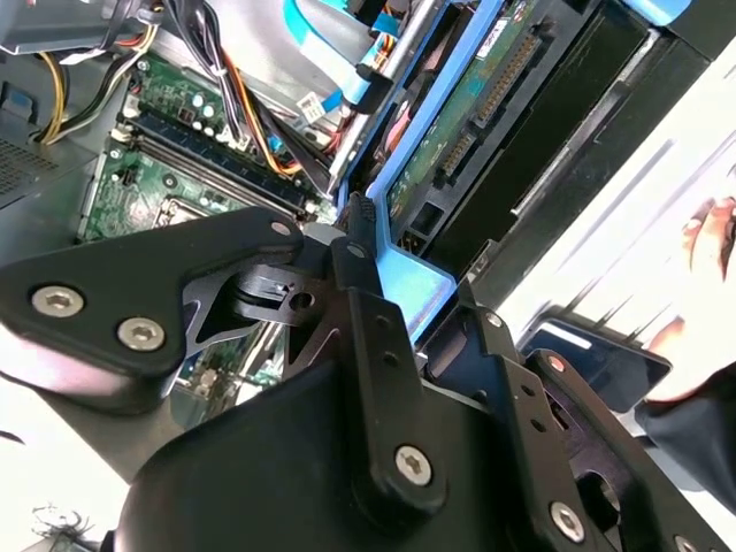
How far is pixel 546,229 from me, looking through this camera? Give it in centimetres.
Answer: About 20.6 centimetres
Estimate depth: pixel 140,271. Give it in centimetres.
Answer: About 7.7 centimetres
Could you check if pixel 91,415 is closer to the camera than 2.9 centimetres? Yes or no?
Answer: No
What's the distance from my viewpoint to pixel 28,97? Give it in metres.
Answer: About 0.337 metres
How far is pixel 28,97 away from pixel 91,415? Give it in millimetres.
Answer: About 380 millimetres
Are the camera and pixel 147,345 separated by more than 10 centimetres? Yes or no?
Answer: No
